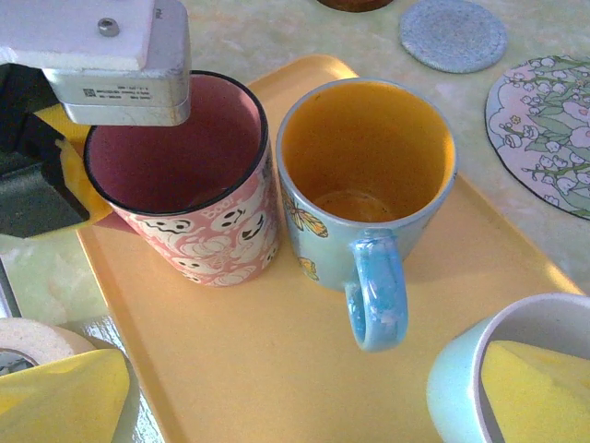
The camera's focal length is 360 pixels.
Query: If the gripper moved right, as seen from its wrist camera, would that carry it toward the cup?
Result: no
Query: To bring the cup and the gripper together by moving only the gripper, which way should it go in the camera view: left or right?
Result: left
